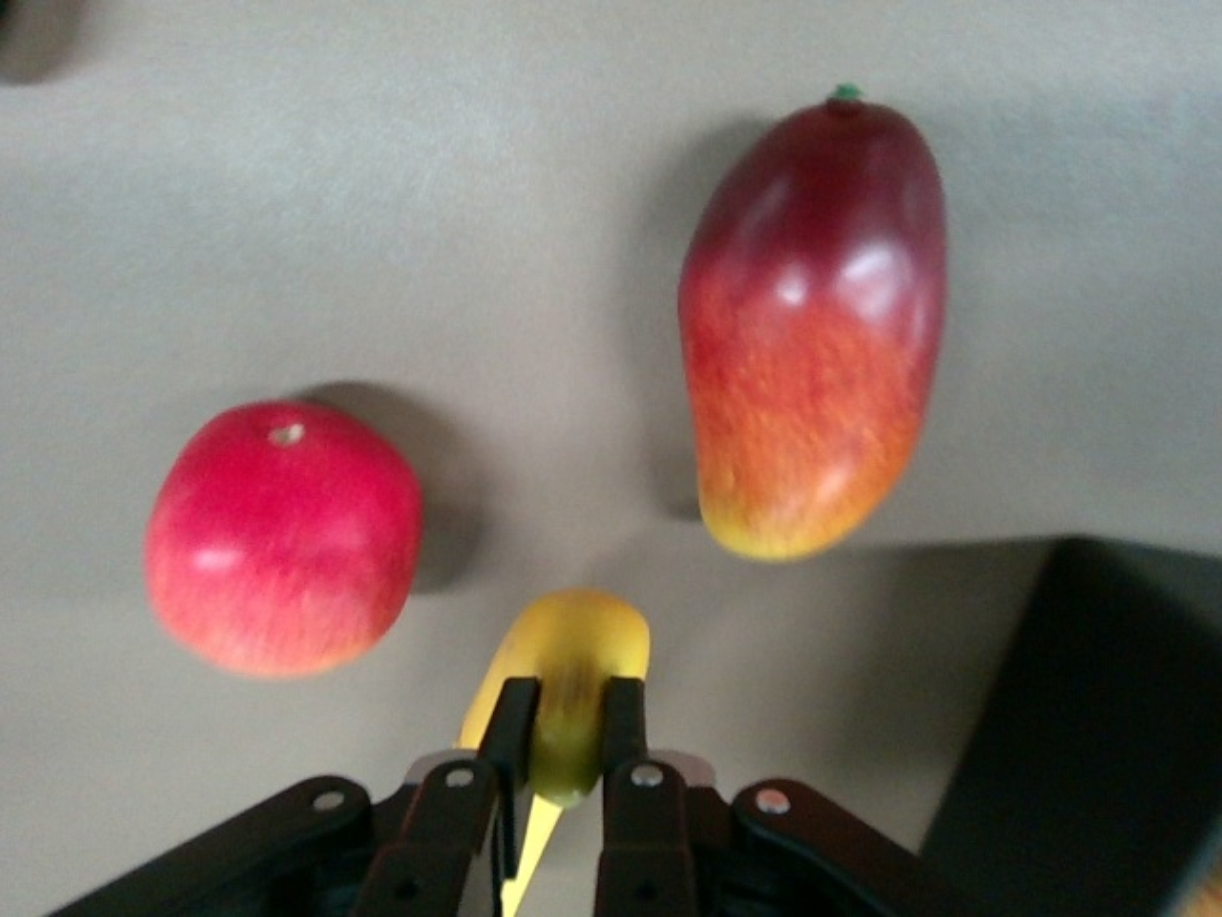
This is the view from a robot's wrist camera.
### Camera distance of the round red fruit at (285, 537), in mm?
Around 187 mm.

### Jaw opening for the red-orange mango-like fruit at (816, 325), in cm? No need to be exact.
My estimate is 6 cm.

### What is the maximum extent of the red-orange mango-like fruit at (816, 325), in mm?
close to 113 mm

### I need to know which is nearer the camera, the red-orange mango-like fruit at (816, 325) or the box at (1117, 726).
The red-orange mango-like fruit, by the look of it.

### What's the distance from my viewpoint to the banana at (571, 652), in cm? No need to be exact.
17 cm from the camera.

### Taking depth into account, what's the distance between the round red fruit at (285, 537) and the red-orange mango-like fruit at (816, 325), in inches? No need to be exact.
Straight line: 6 in.

